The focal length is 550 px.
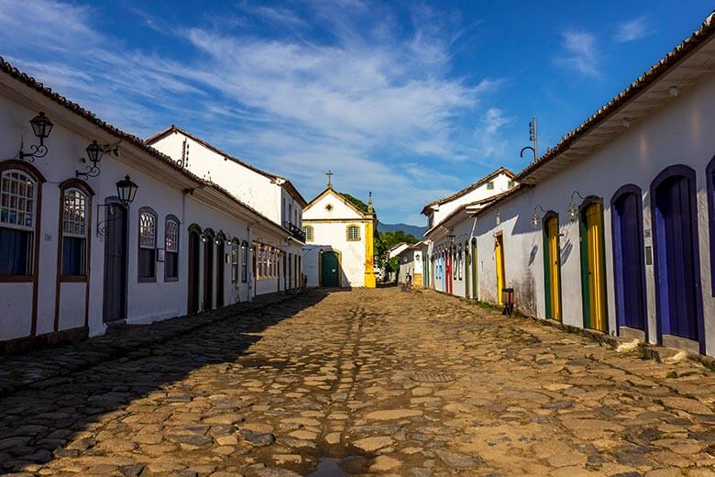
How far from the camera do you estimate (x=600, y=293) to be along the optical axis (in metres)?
8.37

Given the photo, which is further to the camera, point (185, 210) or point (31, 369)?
point (185, 210)

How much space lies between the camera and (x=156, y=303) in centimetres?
1147

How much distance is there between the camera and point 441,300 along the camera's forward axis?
20.6 meters

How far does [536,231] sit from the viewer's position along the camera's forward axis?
38.1 ft

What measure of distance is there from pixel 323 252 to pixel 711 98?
3559cm

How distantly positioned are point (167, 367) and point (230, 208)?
10603 millimetres

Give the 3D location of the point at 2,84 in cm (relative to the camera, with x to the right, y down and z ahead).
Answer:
(-404, -175, 627)

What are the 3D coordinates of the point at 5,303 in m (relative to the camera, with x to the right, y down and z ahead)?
(-4.23, 0.78, 6.63)

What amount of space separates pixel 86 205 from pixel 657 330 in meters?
8.13

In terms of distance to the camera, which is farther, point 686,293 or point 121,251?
point 121,251

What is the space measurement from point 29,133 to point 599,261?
8205 mm

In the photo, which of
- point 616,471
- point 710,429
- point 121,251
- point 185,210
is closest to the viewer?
point 616,471

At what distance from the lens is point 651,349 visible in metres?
6.33

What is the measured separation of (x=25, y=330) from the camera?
22.9ft

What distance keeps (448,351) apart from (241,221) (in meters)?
12.9

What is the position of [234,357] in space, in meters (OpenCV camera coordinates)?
(-1.67, 1.61, 7.46)

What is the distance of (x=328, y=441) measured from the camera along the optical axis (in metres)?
3.84

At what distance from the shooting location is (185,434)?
392 centimetres

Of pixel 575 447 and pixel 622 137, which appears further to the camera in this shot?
pixel 622 137

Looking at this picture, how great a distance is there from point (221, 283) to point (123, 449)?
13172 mm

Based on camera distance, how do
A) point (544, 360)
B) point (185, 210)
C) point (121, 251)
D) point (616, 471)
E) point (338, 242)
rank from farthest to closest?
point (338, 242), point (185, 210), point (121, 251), point (544, 360), point (616, 471)

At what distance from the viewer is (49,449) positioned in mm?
3508
